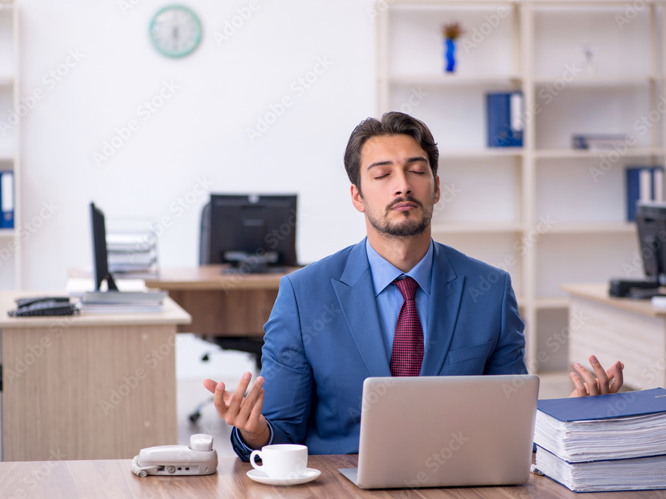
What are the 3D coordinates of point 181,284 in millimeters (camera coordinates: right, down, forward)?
(-760, 174, 3881)

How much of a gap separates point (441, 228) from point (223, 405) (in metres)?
3.89

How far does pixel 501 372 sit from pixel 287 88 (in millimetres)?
3907

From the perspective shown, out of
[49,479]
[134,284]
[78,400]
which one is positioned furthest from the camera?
[134,284]

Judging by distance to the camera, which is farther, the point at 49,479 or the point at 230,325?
the point at 230,325

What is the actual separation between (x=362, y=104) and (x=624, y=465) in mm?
4315

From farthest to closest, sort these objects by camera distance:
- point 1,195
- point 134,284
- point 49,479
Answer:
point 1,195, point 134,284, point 49,479

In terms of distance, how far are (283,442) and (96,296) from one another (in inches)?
66.2

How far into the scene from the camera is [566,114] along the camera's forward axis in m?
5.44

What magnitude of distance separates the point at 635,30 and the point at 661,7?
230 mm

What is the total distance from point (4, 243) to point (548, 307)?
367 cm

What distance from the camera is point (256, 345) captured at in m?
4.15

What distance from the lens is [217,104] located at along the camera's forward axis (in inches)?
206

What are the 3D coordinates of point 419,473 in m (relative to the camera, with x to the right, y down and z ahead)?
(0.14, 0.36, 1.25)

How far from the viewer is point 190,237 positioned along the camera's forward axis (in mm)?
5261

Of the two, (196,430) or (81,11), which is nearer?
(196,430)

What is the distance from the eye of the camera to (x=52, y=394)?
2777 millimetres

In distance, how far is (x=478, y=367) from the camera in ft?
5.37

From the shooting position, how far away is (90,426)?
280 cm

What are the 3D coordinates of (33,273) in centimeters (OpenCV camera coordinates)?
(-196, 15, 507)

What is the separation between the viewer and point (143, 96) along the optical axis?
5.14 m

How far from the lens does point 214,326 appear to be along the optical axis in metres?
4.11

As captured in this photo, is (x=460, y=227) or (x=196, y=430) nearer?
(x=196, y=430)
